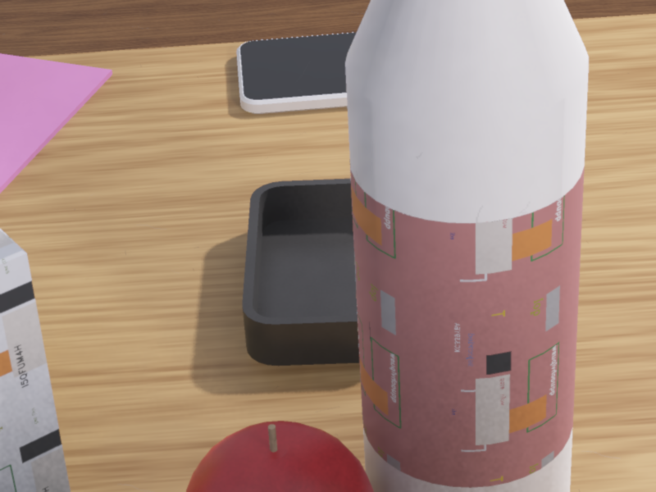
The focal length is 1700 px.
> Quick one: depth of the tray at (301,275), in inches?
Relative to the camera, the tray at (301,275) sits at a depth of 29.7 inches.
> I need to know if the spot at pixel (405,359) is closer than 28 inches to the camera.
yes
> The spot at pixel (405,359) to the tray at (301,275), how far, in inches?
Measured in 3D, the distance from the spot at pixel (405,359) to the tray at (301,275) is 7.8 inches.
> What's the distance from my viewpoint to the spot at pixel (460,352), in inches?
The spot at pixel (460,352) has a depth from the camera of 21.7 inches.
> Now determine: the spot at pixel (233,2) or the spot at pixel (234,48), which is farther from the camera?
Looking at the spot at pixel (233,2) and the spot at pixel (234,48), the one further back is the spot at pixel (233,2).
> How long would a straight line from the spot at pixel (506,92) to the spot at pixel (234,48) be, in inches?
Taking depth into account, the spot at pixel (506,92) and the spot at pixel (234,48) are 17.9 inches apart.
